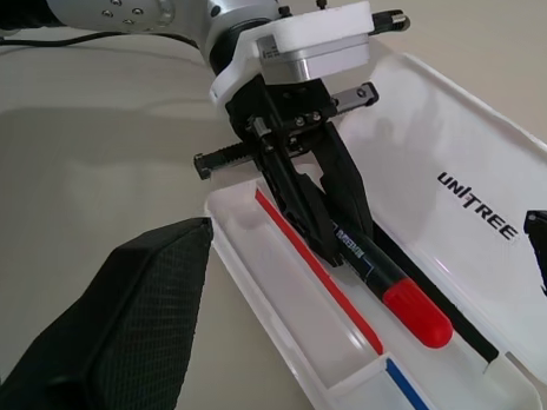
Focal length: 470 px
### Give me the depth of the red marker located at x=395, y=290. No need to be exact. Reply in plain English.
The red marker located at x=395, y=290 sits 24 centimeters from the camera.

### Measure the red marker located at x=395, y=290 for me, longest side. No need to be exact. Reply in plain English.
Lengthwise, the red marker located at x=395, y=290 comes in at around 8 centimeters.

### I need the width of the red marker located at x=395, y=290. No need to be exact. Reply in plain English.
The red marker located at x=395, y=290 has a width of 2 centimeters.

